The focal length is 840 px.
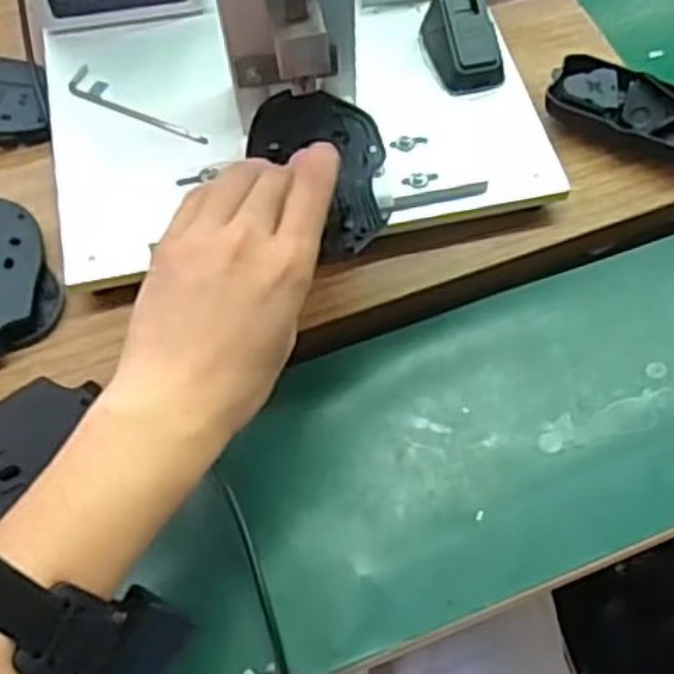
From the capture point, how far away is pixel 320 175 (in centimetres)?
40.0

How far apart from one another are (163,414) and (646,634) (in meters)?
0.627

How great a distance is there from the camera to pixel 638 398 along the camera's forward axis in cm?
49.0

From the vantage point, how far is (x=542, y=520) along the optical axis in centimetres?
46.0

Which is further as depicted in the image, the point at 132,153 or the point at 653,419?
the point at 132,153

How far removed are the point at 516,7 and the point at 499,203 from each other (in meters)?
0.210

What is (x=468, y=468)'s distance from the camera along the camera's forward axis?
475mm

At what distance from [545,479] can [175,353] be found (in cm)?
22.5

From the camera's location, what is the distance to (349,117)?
0.480 metres

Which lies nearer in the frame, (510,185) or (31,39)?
(510,185)

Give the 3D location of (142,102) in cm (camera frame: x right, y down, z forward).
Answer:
(-12.4, -14.9, 55.2)

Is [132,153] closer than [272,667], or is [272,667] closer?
[272,667]

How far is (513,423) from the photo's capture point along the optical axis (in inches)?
19.09

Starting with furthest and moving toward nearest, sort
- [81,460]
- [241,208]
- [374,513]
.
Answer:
[374,513], [241,208], [81,460]

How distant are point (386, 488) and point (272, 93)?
235 mm

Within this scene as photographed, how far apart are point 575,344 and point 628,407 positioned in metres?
0.050

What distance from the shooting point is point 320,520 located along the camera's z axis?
0.462 metres

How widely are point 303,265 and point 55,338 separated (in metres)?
0.182

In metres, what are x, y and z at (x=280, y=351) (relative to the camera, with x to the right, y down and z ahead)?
(-0.026, 0.007, 0.397)

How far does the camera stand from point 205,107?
1.794 feet

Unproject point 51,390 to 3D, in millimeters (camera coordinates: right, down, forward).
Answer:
(-155, 29, 469)

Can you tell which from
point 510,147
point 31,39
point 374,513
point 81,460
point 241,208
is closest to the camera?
point 81,460

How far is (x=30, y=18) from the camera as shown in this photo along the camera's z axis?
22.86 inches
